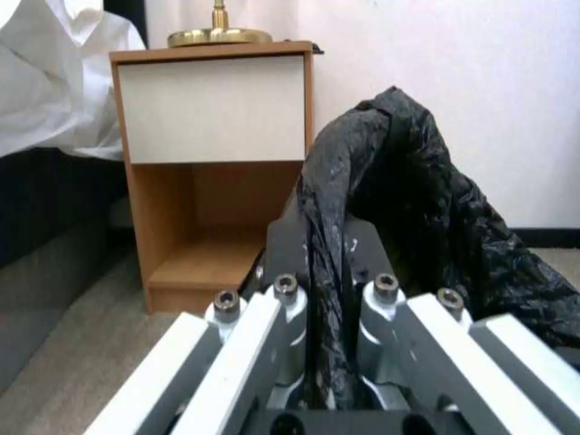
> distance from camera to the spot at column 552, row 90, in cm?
77.3 cm.
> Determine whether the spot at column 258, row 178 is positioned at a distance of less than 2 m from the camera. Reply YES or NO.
YES.
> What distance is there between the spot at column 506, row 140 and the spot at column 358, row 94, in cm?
42.7 cm.
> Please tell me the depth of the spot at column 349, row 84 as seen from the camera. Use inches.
32.7 in.
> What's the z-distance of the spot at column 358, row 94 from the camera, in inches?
32.9 in.
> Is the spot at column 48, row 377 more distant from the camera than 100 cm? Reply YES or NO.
NO.
